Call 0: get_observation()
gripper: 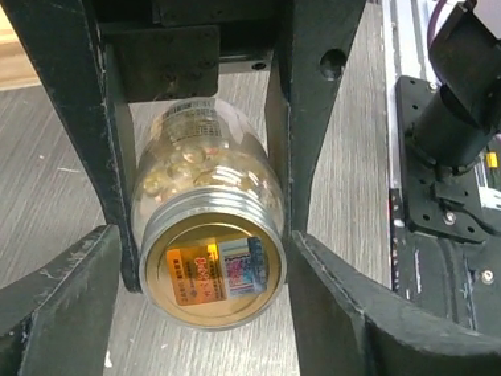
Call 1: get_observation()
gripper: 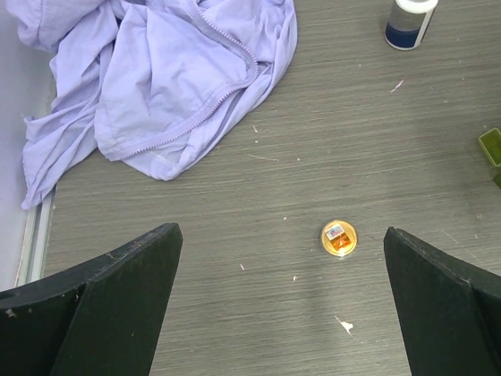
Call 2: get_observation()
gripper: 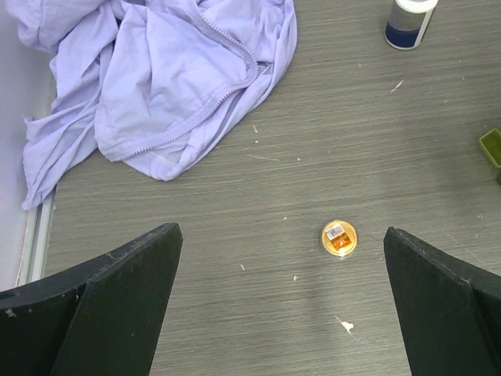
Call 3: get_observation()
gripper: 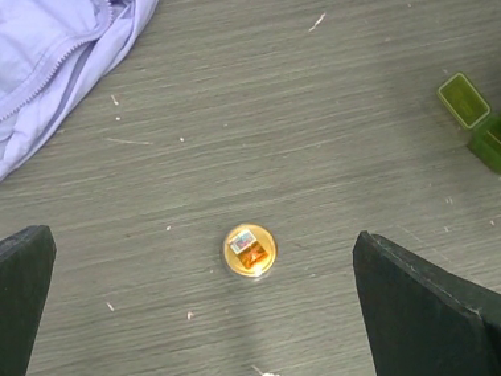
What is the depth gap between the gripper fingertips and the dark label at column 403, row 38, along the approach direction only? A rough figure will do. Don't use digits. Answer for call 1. thirty-five centimetres
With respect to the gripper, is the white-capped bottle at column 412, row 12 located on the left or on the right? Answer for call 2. right
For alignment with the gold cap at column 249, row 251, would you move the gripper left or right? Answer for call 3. right
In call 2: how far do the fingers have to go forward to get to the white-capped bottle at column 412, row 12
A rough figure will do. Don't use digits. thirty-three centimetres
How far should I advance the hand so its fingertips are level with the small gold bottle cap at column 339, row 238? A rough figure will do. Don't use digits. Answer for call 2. eleven centimetres
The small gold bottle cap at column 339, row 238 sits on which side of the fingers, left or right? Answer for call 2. right
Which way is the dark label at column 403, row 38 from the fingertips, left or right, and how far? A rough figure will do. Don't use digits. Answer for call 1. right fifteen centimetres
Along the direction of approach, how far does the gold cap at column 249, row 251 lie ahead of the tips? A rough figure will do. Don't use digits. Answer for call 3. eleven centimetres
